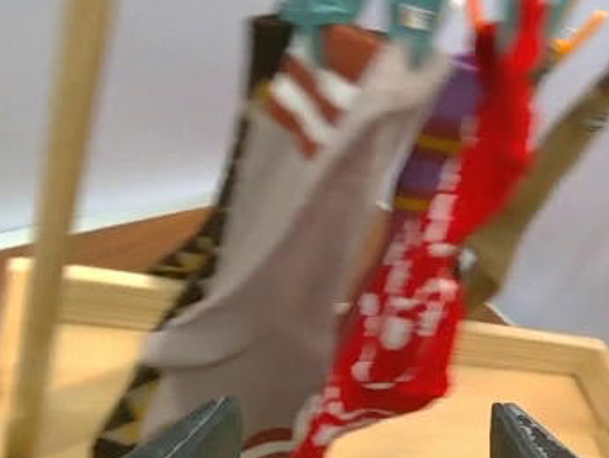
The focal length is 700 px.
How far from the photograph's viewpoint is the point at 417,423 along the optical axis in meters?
0.590

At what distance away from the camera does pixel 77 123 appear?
11.94 inches

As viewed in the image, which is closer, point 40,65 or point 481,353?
point 40,65

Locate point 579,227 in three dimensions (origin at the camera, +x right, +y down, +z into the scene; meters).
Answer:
(0.308, -0.003, 0.749)

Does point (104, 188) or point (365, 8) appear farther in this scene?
point (104, 188)

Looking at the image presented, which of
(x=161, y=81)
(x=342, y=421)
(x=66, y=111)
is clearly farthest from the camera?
(x=161, y=81)

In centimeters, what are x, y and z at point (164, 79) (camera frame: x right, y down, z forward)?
(-12.3, -13.2, 66.2)

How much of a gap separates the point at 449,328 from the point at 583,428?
19.46 inches

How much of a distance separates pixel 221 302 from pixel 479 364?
459 millimetres

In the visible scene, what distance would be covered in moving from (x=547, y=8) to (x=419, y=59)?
66 millimetres

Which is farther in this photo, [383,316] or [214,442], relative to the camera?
[383,316]

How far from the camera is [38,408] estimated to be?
422 millimetres

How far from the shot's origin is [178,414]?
33.1 cm

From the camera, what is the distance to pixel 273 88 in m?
0.326

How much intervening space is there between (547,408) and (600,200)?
0.770 ft

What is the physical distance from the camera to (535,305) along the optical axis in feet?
2.648

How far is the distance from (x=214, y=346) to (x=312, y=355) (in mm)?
49

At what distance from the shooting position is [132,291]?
1.792 ft

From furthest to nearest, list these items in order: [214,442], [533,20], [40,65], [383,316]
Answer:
[40,65] → [383,316] → [533,20] → [214,442]

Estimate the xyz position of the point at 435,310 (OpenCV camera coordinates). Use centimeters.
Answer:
(4.1, 2.5, 21.1)

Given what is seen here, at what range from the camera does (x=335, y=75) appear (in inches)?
11.13

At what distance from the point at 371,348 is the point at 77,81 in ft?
0.520

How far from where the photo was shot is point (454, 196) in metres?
0.190
